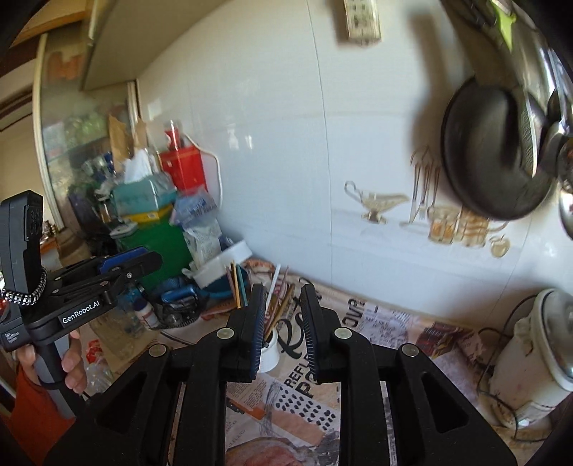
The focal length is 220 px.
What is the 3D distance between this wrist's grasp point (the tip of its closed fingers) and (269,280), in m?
0.528

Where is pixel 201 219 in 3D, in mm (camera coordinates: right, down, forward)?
(-209, -46, 567)

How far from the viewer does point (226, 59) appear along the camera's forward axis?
41.3cm

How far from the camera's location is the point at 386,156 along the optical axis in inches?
13.42

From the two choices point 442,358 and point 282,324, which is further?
point 282,324

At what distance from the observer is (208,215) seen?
59.5 cm

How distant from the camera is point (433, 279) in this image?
1.240 ft

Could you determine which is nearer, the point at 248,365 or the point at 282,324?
the point at 248,365

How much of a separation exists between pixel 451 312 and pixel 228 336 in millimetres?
525

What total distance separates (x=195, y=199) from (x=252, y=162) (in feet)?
0.618

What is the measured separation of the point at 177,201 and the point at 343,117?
46.9 centimetres

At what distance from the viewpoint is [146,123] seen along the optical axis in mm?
759

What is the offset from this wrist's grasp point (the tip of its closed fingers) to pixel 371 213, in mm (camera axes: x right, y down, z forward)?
(179, -83, 282)

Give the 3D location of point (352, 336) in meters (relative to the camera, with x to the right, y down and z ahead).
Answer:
(0.028, 0.038, 0.076)

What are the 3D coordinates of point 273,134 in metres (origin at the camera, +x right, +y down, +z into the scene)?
(-0.015, -0.227, 0.456)

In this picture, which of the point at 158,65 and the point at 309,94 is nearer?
the point at 309,94

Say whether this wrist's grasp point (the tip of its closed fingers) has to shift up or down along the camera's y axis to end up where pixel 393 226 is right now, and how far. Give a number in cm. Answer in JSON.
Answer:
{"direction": "up", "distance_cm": 5.7}

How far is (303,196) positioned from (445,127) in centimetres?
33.3

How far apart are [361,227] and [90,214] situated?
3.551ft

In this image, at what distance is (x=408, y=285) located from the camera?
423mm

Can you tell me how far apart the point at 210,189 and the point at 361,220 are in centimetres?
47.1

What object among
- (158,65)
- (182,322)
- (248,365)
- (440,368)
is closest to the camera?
(248,365)

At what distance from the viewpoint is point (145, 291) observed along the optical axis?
560mm

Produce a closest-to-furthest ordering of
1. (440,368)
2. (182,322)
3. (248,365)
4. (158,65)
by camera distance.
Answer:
(248,365)
(440,368)
(182,322)
(158,65)

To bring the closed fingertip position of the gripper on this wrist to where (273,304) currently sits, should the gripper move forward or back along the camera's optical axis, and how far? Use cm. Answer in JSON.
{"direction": "forward", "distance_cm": 29.6}

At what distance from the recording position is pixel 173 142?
593 millimetres

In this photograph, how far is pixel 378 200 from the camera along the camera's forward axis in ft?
1.277
